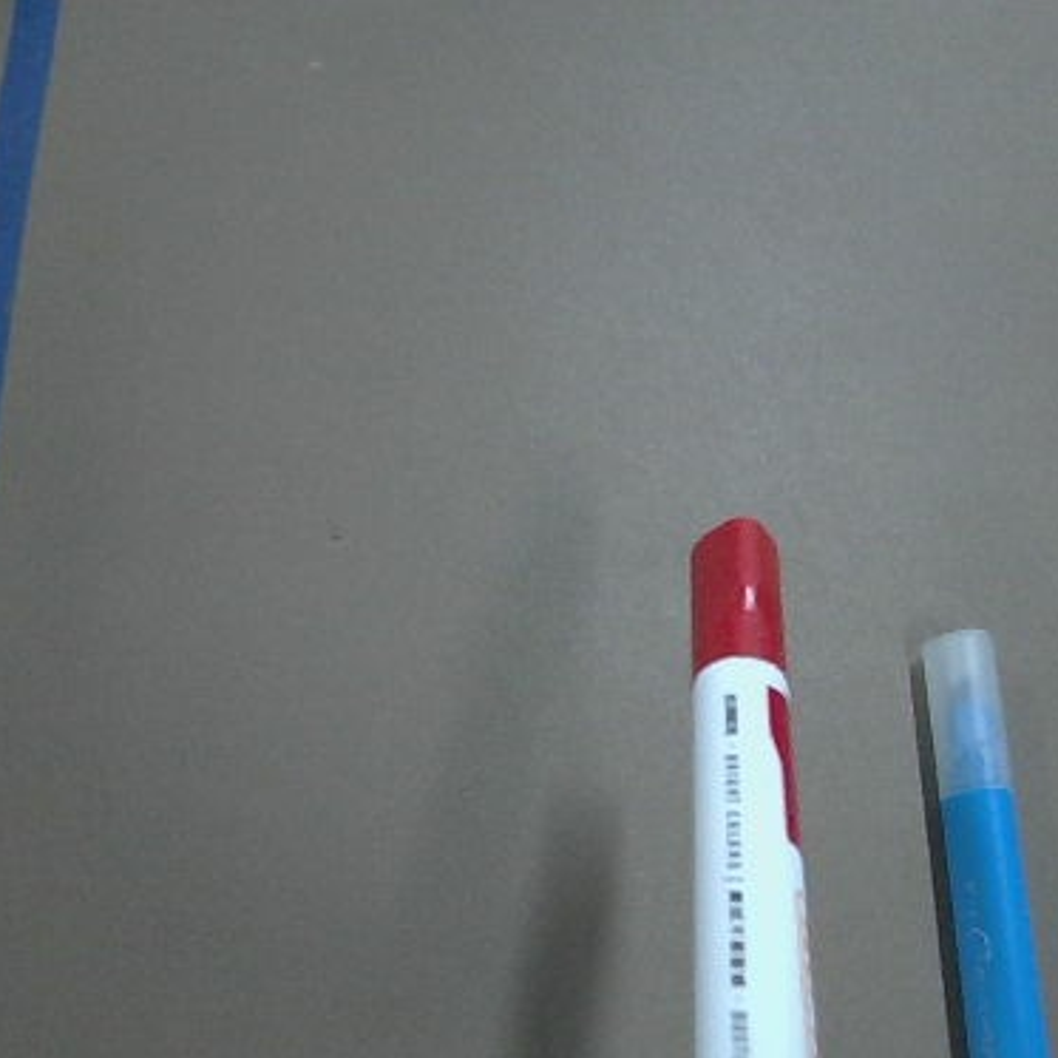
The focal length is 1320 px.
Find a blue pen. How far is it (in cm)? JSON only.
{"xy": [1002, 1008], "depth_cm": 25.3}
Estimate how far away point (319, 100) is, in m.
0.317
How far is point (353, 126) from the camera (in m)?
0.316
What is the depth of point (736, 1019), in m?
0.146
